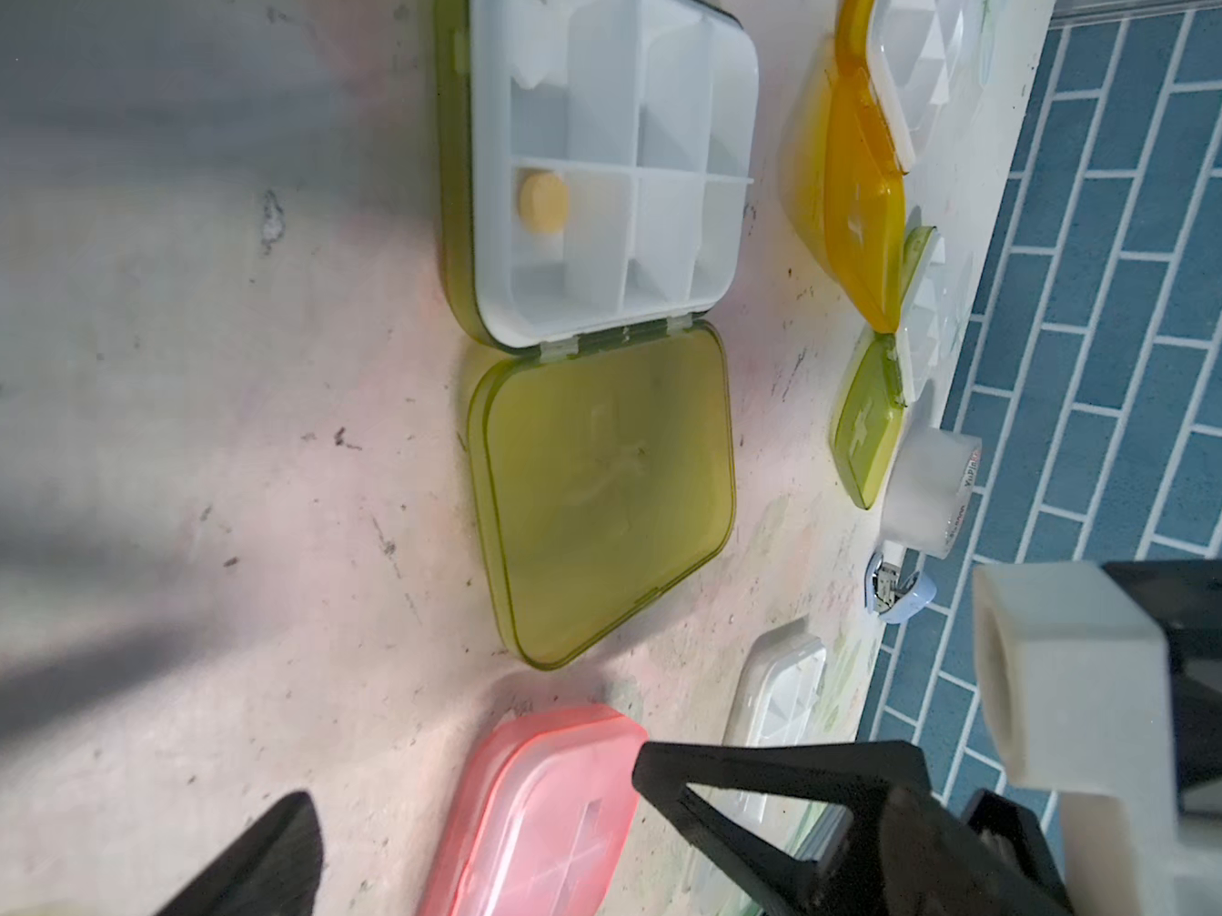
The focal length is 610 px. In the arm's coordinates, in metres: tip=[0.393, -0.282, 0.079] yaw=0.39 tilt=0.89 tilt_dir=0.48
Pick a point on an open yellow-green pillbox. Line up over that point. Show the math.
Open yellow-green pillbox: at (598, 147)
Where the gripper would land: (373, 625)
Error right in the image: about 0.060 m
Error up in the image: about 0.089 m
Image right, in the arm's axes = (cos(yaw), sin(yaw)) = (cos(0.39), sin(0.39)) = (0.925, 0.380)
Image up, in the arm's axes = (-sin(yaw), cos(yaw)) = (-0.380, 0.925)
Move = error right * image right + error up * image up = 0.060 * (0.925, 0.380) + 0.089 * (-0.380, 0.925) = (0.022, 0.105) m
Goal = tip + move = (0.393, -0.282) + (0.022, 0.105) = (0.415, -0.177) m
Length of the move = sqrt(0.022^2 + 0.105^2) = 0.107 m
Lined up before moving (within 0.02 m)? 0.107 >= 0.02, so no
